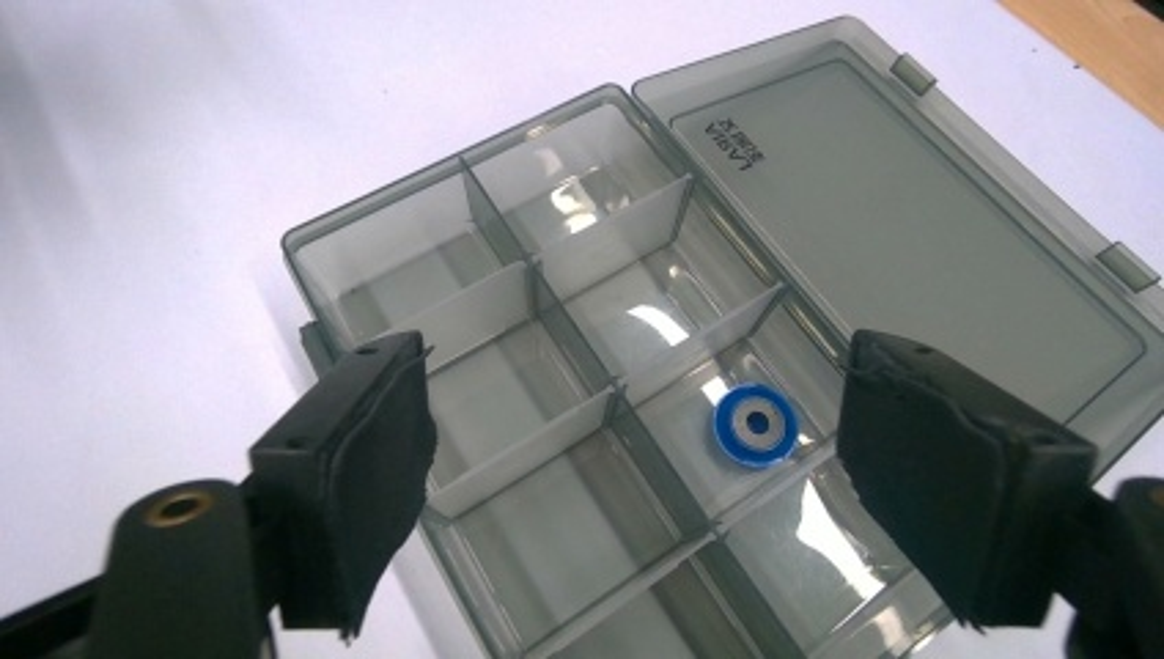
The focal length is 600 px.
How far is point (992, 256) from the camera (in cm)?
23.4
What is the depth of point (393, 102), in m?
0.262
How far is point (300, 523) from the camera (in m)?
0.065
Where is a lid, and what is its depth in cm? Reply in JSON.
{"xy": [926, 243], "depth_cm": 23.5}
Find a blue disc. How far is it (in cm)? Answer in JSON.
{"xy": [753, 418], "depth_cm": 20.3}
